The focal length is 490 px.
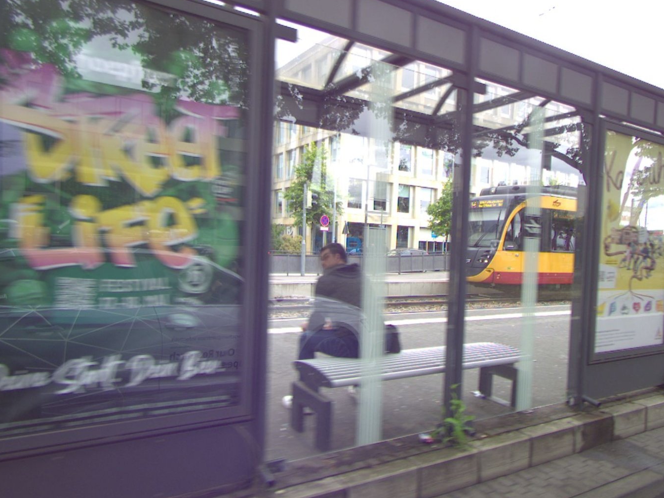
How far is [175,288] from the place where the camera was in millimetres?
2143

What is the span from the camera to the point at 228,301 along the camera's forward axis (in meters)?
2.28

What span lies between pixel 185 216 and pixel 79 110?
59 cm

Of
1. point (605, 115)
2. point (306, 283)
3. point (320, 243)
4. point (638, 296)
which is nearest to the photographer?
point (306, 283)

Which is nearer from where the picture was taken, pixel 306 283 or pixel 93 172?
pixel 93 172

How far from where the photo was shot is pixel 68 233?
76.5 inches

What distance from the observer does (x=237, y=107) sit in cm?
228

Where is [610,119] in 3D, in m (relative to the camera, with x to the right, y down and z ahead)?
(2.17, -0.97, 3.89)

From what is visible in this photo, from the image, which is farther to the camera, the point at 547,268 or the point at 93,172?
the point at 547,268

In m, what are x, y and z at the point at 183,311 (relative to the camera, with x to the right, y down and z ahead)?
(-0.68, 0.27, 2.18)

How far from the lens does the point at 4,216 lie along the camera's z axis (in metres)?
1.83

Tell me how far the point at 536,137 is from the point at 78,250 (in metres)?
3.03

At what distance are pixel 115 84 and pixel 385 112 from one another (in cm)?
143

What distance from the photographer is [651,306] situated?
448cm

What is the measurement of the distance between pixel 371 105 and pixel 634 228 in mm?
2899

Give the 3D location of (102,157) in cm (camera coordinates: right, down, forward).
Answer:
(-97, -37, 202)

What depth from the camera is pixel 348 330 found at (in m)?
3.16

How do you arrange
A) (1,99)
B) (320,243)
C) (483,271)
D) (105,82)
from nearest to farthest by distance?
1. (1,99)
2. (105,82)
3. (320,243)
4. (483,271)

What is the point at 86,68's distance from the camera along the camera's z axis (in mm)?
1932

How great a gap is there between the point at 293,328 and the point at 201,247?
46.6 inches

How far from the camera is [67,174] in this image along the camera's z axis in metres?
1.91

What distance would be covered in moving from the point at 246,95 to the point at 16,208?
1057 millimetres

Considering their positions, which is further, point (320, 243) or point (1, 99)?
point (320, 243)
